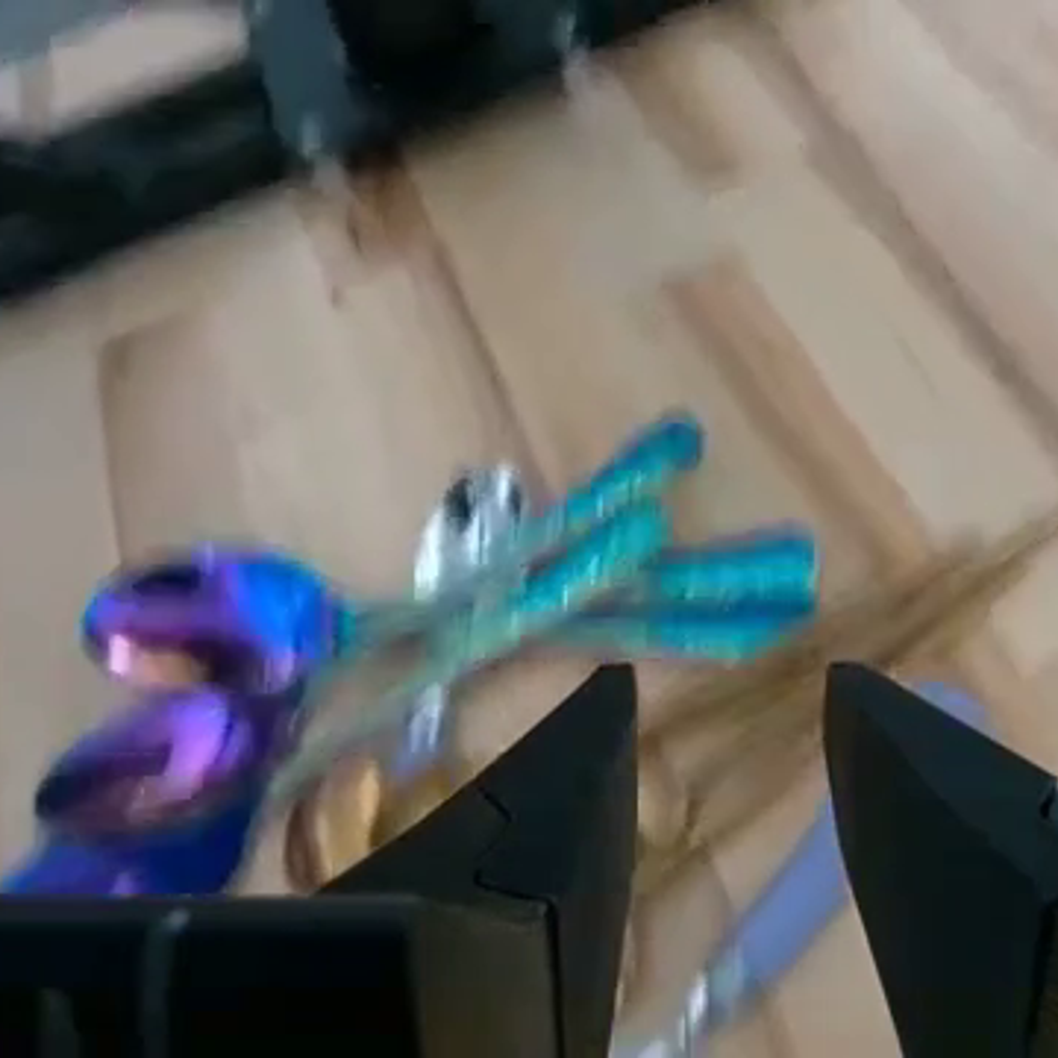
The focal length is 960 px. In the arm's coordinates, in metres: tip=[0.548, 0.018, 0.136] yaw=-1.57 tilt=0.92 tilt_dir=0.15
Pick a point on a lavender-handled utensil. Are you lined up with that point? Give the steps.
Lavender-handled utensil: pixel (800, 900)
Where the gripper would land if lowered vertically: (810, 911)
Gap right in the picture ≈ -0.002 m
Gap up in the picture ≈ 0.003 m
Picture right, in the arm's axes = (cos(yaw), sin(yaw)) = (cos(-1.57), sin(-1.57)) = (0.001, -1.000)
Picture up, in the arm's axes = (-sin(yaw), cos(yaw)) = (1.000, 0.001)
Move = gap right · picture right + gap up · picture up = -0.002 · (0.001, -1.000) + 0.003 · (1.000, 0.001) = (0.003, 0.002) m
New position = tip + move = (0.548, 0.018) + (0.003, 0.002) = (0.551, 0.020) m
Distance to move = √(0.003² + 0.002²) = 0.004 m
Lined up (within 0.02 m)? 0.004 < 0.02, so yes
